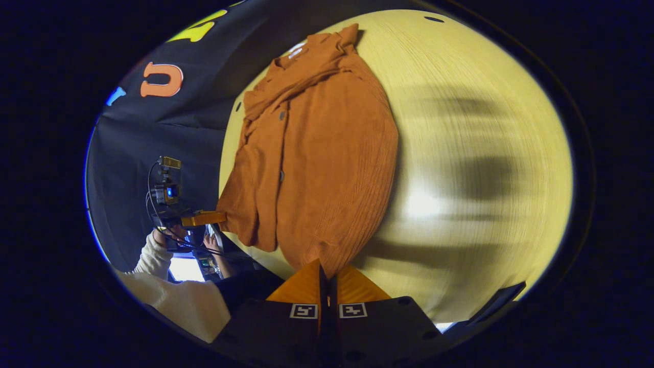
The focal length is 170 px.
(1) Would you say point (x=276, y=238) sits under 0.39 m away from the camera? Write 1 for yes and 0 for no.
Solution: 1
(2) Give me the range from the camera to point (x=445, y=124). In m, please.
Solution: 0.122 m.
